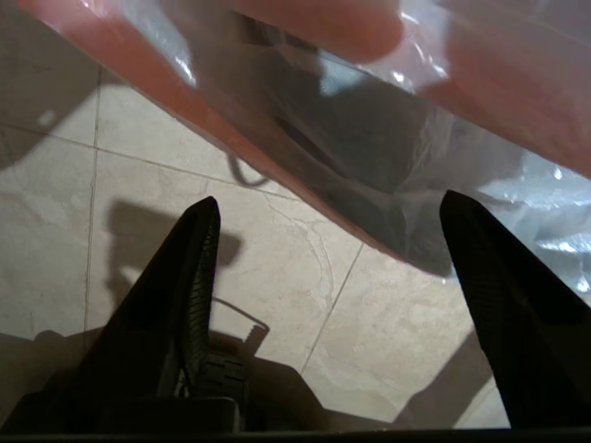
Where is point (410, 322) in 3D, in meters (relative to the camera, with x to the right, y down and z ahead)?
(0.157, 0.139, 0.542)

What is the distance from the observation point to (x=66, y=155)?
16.07 inches

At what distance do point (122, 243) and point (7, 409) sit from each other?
1.274 ft

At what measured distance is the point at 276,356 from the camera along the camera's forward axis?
567mm

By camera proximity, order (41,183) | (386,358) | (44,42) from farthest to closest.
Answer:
(386,358) > (41,183) > (44,42)

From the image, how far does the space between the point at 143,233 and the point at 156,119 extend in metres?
0.137

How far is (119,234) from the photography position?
45.8cm

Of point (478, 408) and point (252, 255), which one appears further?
point (478, 408)

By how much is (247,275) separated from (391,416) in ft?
1.212

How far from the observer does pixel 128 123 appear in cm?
39.4

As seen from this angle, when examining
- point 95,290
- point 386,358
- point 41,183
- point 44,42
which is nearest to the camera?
point 44,42

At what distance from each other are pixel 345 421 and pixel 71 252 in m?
0.489

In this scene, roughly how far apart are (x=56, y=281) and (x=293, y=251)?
0.296 m

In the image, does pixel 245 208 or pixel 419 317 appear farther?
pixel 419 317

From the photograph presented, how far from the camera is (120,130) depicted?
1.302 feet

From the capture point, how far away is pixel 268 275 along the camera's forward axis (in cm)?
49.3

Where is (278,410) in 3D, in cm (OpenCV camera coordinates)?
(-2.6, 29.1, 60.9)

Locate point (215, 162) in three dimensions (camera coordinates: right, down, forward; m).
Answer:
(-0.083, -0.062, 0.418)

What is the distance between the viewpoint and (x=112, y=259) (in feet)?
1.559

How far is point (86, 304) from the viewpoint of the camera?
0.508 meters

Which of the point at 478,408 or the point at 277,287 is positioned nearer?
the point at 277,287

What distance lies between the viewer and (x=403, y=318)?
1.763ft

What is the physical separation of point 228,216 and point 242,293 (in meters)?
0.112
